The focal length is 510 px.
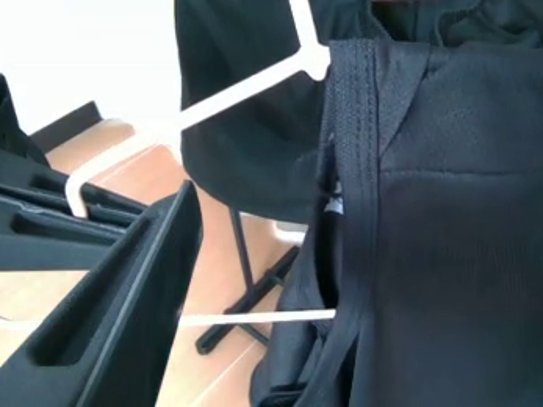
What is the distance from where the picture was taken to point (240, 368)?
3.900ft

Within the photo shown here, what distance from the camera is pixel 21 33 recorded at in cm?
151.2

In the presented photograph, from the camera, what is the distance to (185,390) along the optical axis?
1.163m

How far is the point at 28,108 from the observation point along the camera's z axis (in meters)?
1.643

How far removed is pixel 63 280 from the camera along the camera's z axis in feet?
4.555
